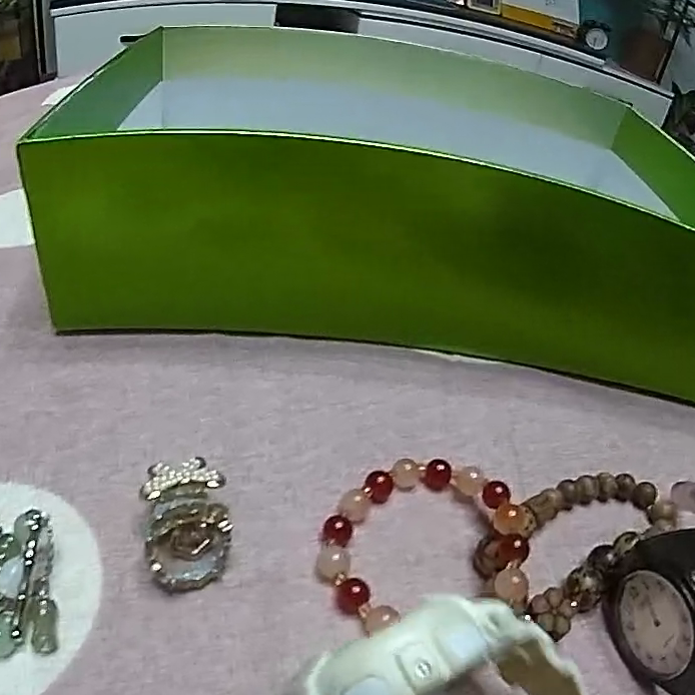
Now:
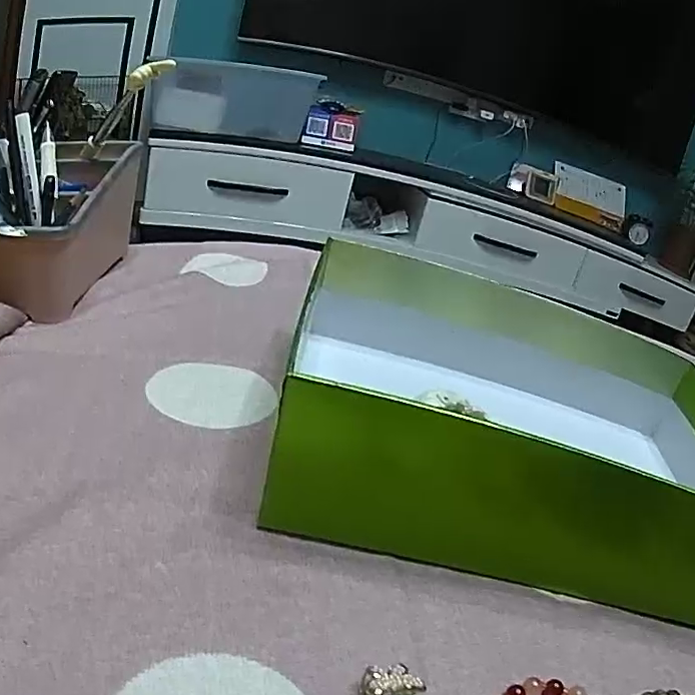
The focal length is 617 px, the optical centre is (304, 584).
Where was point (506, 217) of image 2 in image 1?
[444, 28]
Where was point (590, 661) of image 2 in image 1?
[495, 433]
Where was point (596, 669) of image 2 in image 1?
[505, 444]
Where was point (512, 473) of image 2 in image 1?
[333, 194]
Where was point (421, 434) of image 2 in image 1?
[194, 167]
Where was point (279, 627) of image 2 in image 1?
[60, 437]
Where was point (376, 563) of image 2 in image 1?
[195, 343]
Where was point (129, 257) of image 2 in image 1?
out of view
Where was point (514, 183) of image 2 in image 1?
out of view
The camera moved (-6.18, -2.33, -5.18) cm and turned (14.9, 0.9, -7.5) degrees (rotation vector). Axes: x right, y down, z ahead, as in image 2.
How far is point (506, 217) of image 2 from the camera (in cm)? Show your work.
Same point in image 1: (444, 28)
Lens distortion: too large to triangulate
Estimated depth: about 163.4 cm
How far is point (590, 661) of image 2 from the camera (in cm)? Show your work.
Same point in image 1: (495, 433)
Lens distortion: too large to triangulate
Estimated depth: about 24.3 cm
